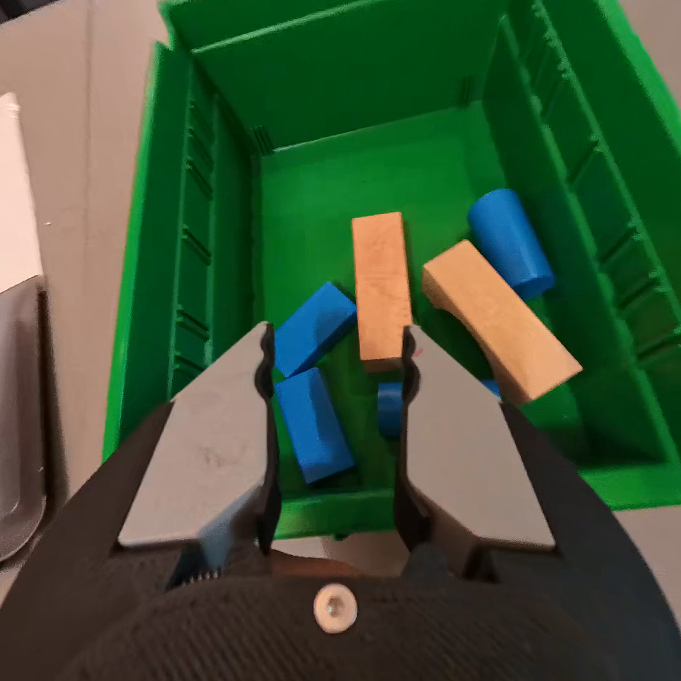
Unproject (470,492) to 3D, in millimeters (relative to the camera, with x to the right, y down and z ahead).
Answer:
(25, 30, 69)

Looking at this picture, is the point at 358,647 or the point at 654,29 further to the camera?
the point at 654,29

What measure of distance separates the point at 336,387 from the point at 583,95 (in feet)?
0.62

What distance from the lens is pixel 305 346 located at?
8.61 inches

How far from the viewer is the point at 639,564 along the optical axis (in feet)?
0.19

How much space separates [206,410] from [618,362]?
171 mm

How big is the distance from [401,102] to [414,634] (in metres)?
0.32

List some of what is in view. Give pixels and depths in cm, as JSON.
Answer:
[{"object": "arch", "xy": [499, 320], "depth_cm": 18.7}, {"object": "blue cylinder", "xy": [510, 241], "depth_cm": 20.3}, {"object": "plain wooden bar", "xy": [382, 287], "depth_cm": 20.5}, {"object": "green bin", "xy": [374, 71], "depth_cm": 25.5}]

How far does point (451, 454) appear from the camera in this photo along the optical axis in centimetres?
7.7

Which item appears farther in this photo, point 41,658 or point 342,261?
point 342,261

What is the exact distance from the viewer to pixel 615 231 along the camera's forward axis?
15.7 cm

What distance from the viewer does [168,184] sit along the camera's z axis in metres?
0.19

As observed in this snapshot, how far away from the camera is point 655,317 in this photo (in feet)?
0.46

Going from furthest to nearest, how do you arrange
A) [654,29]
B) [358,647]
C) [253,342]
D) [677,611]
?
1. [654,29]
2. [677,611]
3. [253,342]
4. [358,647]

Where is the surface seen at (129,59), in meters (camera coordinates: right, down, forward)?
(-0.220, -0.291, 0.386)

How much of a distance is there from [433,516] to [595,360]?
0.15m

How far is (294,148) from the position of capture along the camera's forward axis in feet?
0.98

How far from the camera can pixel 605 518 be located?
0.211 ft
